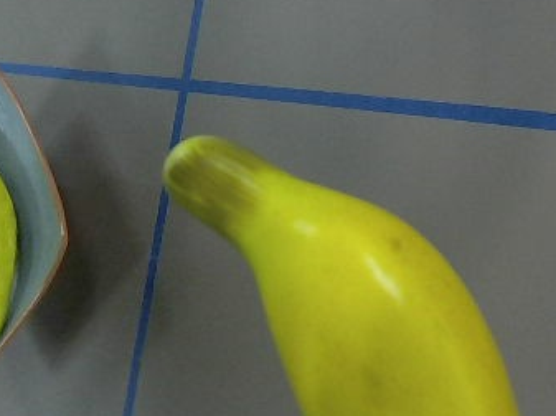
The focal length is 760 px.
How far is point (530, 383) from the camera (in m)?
0.41
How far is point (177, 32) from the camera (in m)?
0.61
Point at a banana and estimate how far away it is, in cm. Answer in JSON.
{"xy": [390, 359], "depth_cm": 12.9}
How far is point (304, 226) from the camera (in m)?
0.14
